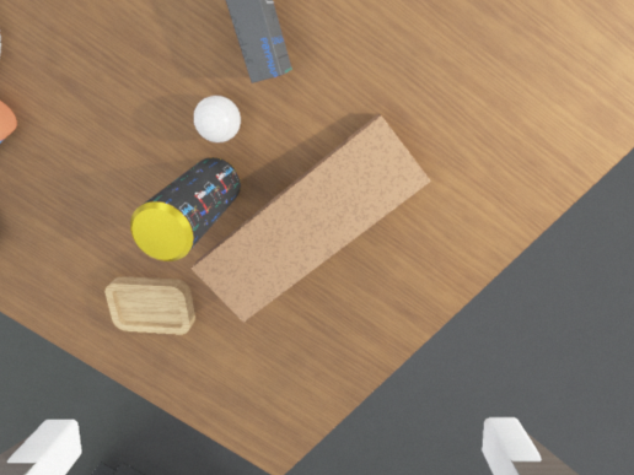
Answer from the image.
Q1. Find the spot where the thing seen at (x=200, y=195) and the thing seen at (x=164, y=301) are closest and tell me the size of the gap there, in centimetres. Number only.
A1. 11

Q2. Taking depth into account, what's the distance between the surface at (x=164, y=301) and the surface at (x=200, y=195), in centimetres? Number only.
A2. 21

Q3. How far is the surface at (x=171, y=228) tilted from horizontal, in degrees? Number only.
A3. 0

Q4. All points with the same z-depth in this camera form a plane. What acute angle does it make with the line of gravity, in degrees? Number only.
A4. 63

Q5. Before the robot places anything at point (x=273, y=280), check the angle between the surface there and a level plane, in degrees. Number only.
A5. 10

